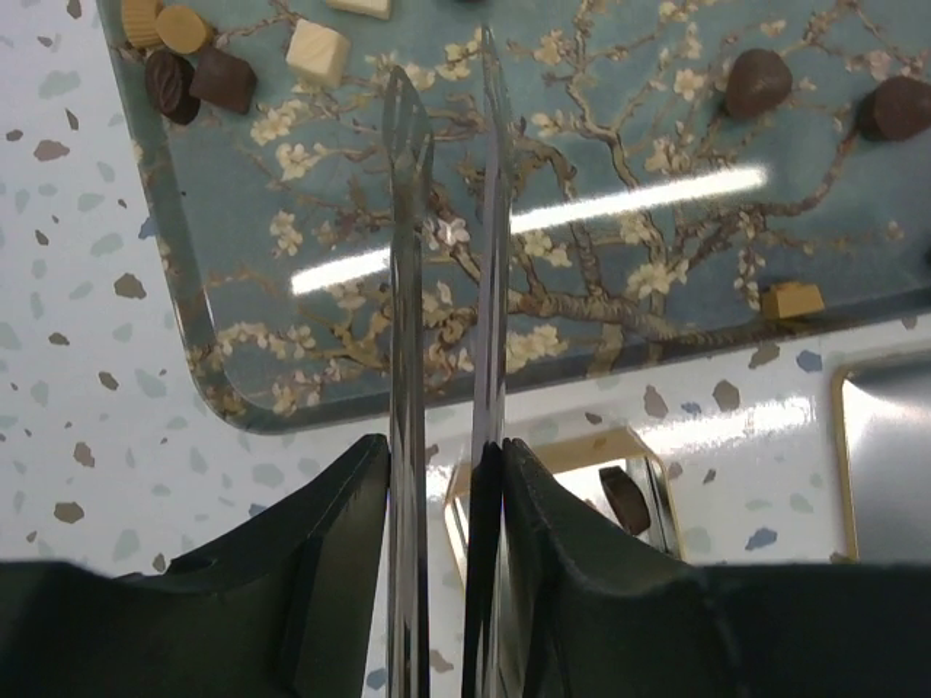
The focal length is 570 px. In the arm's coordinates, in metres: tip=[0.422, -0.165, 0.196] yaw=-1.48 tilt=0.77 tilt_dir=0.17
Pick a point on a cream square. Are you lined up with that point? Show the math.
Cream square: pixel (317, 51)
Spot straight below the gripper: (479, 372)
Gap right in the picture ~ -0.082 m
Gap up in the picture ~ 0.168 m
Picture right, in the arm's axes = (cos(yaw), sin(yaw)) = (cos(-1.48), sin(-1.48)) = (0.091, -0.996)
Picture up, in the arm's axes = (-sin(yaw), cos(yaw)) = (0.996, 0.091)
Move = gap right * picture right + gap up * picture up = -0.082 * (0.091, -0.996) + 0.168 * (0.996, 0.091) = (0.160, 0.097) m
Target = tip + move = (0.422, -0.165) + (0.160, 0.097) = (0.582, -0.068) m
Length of the move = sqrt(0.160**2 + 0.097**2) = 0.187 m
Lined up (within 0.02 m)? 0.187 >= 0.02, so no
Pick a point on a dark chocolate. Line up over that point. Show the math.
Dark chocolate: pixel (761, 76)
Spot straight below the gripper: (479, 372)
Gap right in the picture ~ 0.139 m
Gap up in the picture ~ 0.150 m
Picture right, in the arm's axes = (cos(yaw), sin(yaw)) = (cos(-1.48), sin(-1.48)) = (0.091, -0.996)
Picture up, in the arm's axes = (-sin(yaw), cos(yaw)) = (0.996, 0.091)
Move = gap right * picture right + gap up * picture up = 0.139 * (0.091, -0.996) + 0.150 * (0.996, 0.091) = (0.162, -0.125) m
Target = tip + move = (0.422, -0.165) + (0.162, -0.125) = (0.584, -0.290) m
Length of the move = sqrt(0.162**2 + (-0.125)**2) = 0.205 m
Lined up before the move (within 0.02 m)? 0.205 >= 0.02, so no
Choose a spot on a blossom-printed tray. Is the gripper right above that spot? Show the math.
Blossom-printed tray: pixel (269, 197)
Spot straight below the gripper: (479, 372)
Gap right in the picture ~ -0.118 m
Gap up in the picture ~ 0.098 m
Picture right, in the arm's axes = (cos(yaw), sin(yaw)) = (cos(-1.48), sin(-1.48)) = (0.091, -0.996)
Picture up, in the arm's axes = (-sin(yaw), cos(yaw)) = (0.996, 0.091)
Move = gap right * picture right + gap up * picture up = -0.118 * (0.091, -0.996) + 0.098 * (0.996, 0.091) = (0.087, 0.126) m
Target = tip + move = (0.422, -0.165) + (0.087, 0.126) = (0.509, -0.039) m
Length of the move = sqrt(0.087**2 + 0.126**2) = 0.153 m
Lined up (within 0.02 m)? 0.153 >= 0.02, so no
